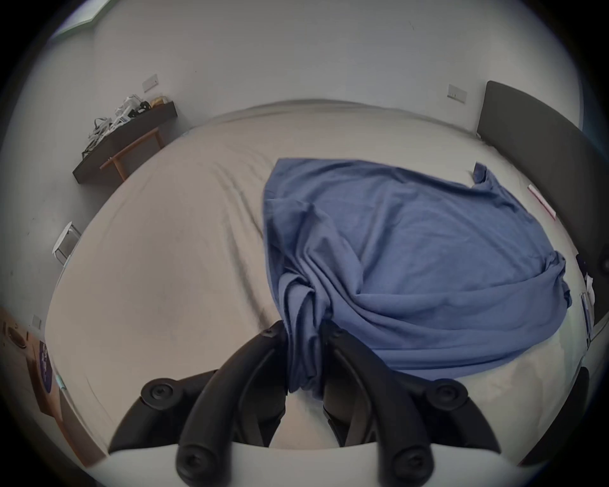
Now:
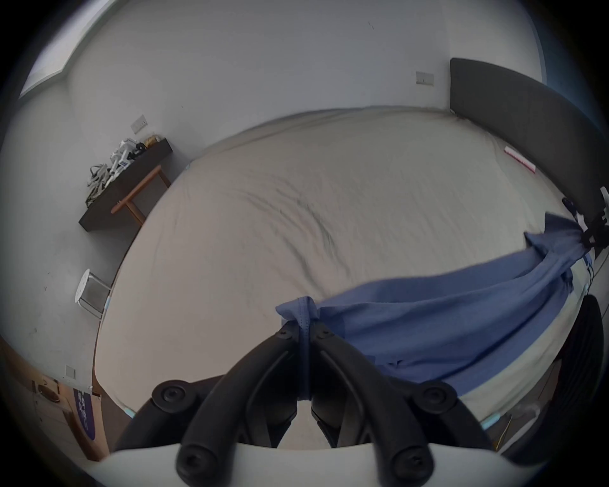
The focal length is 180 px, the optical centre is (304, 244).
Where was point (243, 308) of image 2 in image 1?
[154, 313]
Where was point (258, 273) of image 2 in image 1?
[182, 272]
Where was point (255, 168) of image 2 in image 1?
[242, 141]
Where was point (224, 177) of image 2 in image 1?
[208, 147]
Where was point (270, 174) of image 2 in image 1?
[254, 150]
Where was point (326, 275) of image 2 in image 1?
[264, 302]
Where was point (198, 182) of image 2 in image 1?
[183, 149]
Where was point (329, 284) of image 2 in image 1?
[264, 318]
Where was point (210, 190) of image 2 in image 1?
[188, 159]
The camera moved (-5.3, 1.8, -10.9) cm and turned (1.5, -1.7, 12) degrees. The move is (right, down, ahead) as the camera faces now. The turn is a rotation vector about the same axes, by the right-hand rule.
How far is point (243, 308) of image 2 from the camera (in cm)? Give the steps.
Same point in image 1: (154, 313)
Lens distortion: too large to triangulate
Depth ≈ 26.3 cm
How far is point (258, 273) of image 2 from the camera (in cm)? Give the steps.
Same point in image 1: (182, 272)
Lens distortion: too large to triangulate
Depth ≈ 30.0 cm
